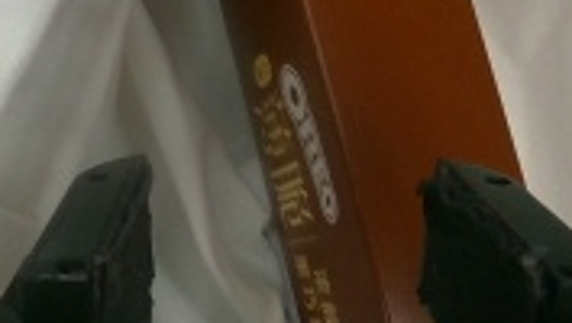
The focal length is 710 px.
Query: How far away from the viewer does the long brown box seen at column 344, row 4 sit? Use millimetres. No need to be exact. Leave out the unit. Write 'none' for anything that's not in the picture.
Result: 173
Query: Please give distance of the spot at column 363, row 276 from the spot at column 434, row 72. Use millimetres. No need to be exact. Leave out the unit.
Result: 53
